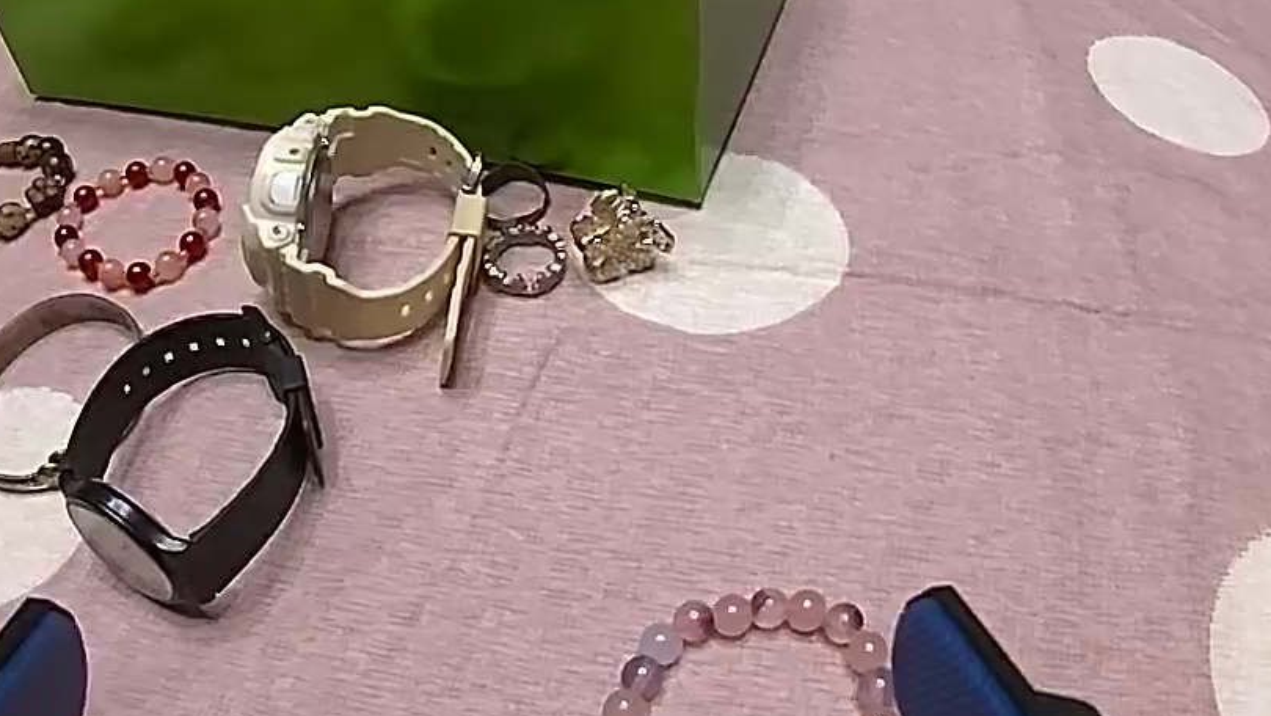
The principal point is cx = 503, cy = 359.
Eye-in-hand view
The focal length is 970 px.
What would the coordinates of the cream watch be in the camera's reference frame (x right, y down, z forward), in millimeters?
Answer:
(-44, -49, 256)
